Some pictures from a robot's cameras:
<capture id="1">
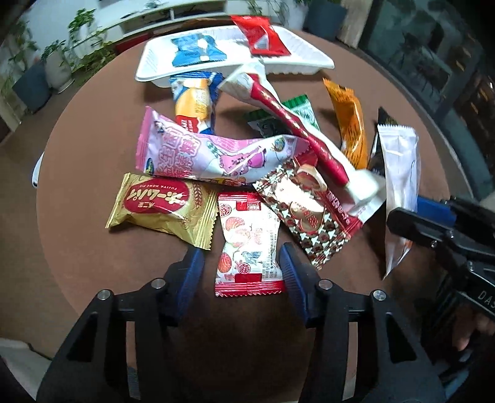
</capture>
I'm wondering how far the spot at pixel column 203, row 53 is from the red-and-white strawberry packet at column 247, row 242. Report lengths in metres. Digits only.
0.343
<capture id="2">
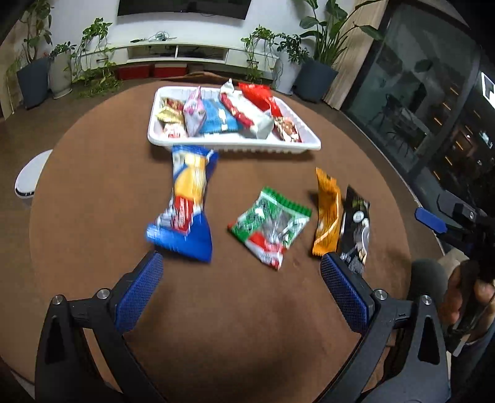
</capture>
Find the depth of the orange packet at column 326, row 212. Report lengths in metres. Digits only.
0.238
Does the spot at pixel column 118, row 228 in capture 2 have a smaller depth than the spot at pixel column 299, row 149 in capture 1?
No
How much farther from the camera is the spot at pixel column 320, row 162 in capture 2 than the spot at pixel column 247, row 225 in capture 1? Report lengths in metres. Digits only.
0.223
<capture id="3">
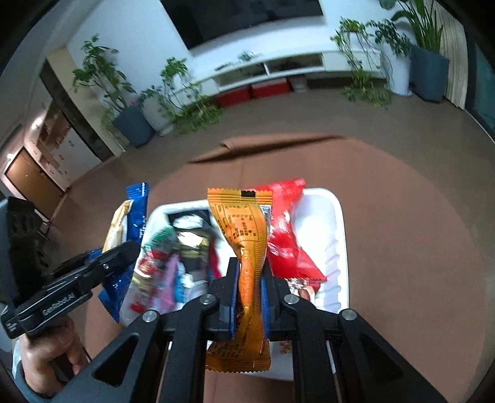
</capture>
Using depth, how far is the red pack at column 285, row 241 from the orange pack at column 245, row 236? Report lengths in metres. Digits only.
0.082
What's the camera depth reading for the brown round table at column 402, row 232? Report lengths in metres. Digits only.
0.168
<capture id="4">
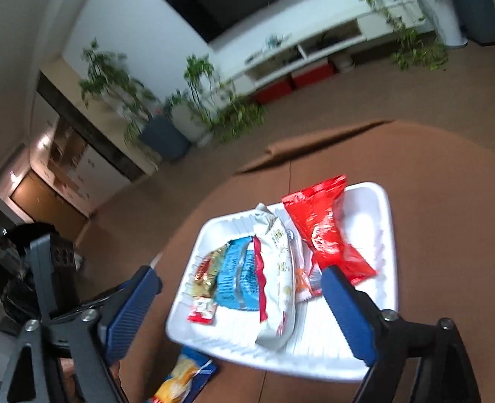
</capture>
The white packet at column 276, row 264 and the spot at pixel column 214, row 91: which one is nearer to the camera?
white packet at column 276, row 264
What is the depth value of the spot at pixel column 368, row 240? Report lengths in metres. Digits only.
0.217
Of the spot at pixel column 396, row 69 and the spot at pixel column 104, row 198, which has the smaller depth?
spot at pixel column 396, row 69
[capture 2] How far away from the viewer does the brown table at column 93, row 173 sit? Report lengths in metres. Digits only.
0.210
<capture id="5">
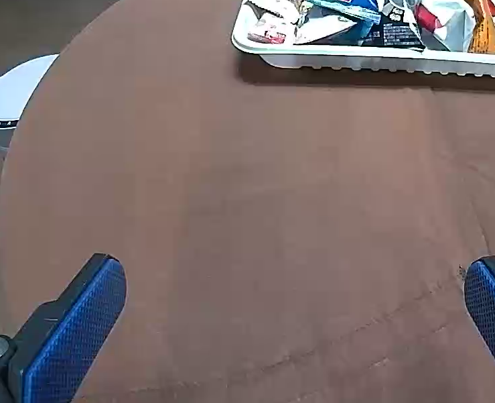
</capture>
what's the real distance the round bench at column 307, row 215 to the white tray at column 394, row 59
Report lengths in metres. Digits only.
0.123
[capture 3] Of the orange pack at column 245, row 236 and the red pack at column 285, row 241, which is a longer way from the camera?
red pack
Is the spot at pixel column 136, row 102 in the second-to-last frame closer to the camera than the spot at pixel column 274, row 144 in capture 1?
No
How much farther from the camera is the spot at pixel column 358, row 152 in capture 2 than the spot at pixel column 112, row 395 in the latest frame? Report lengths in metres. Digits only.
0.322
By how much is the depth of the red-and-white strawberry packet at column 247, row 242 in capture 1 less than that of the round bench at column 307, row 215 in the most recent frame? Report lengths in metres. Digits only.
0.059
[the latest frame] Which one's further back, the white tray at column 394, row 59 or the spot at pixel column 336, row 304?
white tray at column 394, row 59
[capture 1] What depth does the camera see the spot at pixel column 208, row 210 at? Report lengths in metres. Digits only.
0.151
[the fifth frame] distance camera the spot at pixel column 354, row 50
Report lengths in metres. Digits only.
0.236
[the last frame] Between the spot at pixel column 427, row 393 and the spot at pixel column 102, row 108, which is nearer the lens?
spot at pixel column 427, row 393
